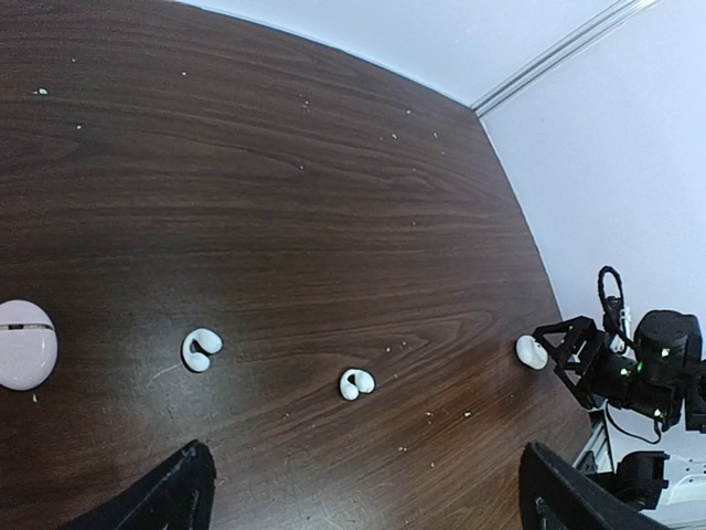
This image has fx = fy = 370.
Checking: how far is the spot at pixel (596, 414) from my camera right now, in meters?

0.613 m

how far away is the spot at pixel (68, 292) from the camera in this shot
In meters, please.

0.184 m

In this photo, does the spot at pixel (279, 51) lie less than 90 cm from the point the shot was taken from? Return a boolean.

True

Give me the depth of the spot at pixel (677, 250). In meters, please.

0.492 m

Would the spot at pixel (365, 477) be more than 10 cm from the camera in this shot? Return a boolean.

True

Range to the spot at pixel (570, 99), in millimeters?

616 mm

